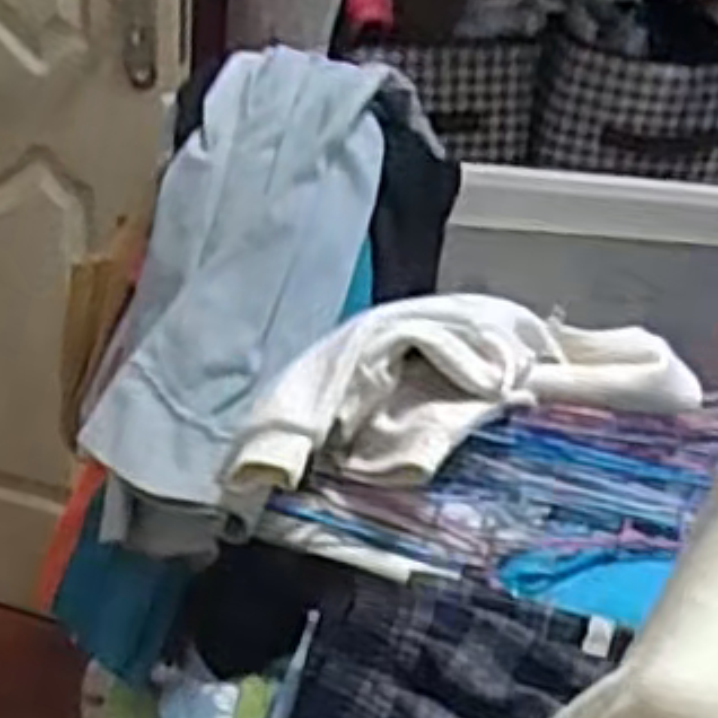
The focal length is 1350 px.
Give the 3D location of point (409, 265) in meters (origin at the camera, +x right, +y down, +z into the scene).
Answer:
(0.043, -0.081, 1.178)

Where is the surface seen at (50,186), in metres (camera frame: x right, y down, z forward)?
(-0.389, -0.218, 1.680)

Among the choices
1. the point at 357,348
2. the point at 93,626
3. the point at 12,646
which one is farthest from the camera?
the point at 12,646

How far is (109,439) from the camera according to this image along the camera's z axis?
1.04 m

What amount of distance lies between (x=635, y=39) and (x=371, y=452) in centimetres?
74.5

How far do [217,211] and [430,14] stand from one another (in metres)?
0.59

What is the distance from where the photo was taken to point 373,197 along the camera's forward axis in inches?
43.92

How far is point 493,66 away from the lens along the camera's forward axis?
1586 millimetres

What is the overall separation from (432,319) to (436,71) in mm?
610

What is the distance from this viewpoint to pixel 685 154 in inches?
62.76

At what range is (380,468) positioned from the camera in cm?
103.8

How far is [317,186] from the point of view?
3.541 feet

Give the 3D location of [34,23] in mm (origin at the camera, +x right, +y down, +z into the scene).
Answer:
(-378, -391, 1553)

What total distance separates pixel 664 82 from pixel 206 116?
0.67 meters

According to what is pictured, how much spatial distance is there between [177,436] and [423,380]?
0.20 m

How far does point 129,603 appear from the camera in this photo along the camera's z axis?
1088 millimetres

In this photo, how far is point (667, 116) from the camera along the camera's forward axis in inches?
62.25

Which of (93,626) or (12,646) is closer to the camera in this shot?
(93,626)

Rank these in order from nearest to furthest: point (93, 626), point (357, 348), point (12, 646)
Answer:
point (357, 348), point (93, 626), point (12, 646)

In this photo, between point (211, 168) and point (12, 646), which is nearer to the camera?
point (211, 168)

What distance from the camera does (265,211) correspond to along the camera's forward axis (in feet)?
3.52

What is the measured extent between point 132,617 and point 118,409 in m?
0.18

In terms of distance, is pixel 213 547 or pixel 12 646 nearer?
pixel 213 547
